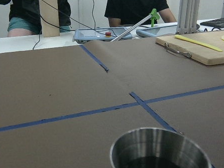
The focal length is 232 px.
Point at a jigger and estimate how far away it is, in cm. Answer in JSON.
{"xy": [160, 155], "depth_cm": 18.2}
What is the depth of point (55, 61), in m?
0.611
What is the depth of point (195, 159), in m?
0.160
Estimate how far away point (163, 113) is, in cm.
36.5
